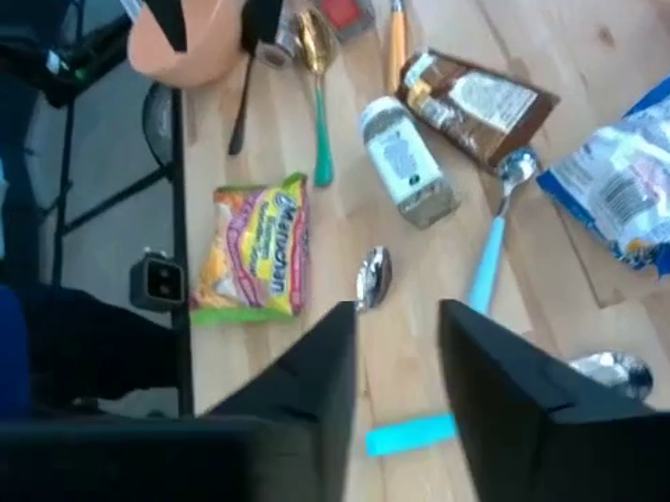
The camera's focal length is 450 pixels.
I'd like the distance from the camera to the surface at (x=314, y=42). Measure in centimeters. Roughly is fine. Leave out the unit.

48

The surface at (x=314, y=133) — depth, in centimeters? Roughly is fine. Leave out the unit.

47

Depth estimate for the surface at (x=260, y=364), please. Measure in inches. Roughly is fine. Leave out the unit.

16

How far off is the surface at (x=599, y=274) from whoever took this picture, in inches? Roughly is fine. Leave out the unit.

12

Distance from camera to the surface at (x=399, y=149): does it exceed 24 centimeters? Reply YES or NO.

YES

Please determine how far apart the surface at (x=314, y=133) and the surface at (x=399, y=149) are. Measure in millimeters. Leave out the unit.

139

